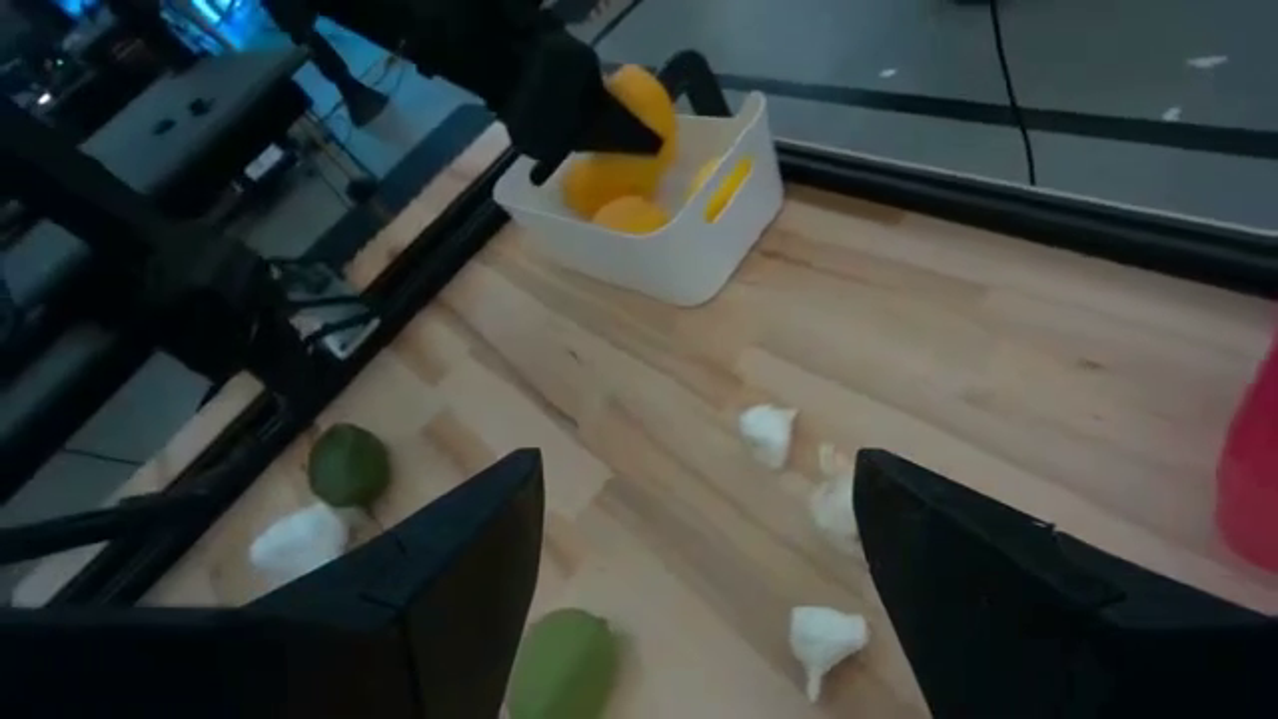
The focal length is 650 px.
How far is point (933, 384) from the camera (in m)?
0.348
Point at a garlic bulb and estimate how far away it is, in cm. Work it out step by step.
Location: (765, 422)
Edge pixels: (759, 459), (770, 404)
Size in the image = sqrt((770 - 759)^2 + (459 - 404)^2) = 56 px
Real size: about 3.1 cm
Depth = focal length * real size / size in the image = 650 * 3.1 / 56 = 36.0 cm
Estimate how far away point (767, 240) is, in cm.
46.6
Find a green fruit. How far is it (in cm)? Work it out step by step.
Location: (348, 468)
Edge pixels: (349, 424), (349, 506)
Size in the image = 506 - 424 = 82 px
Real size: about 6.0 cm
Depth = focal length * real size / size in the image = 650 * 6.0 / 82 = 47.6 cm
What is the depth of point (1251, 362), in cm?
28.7
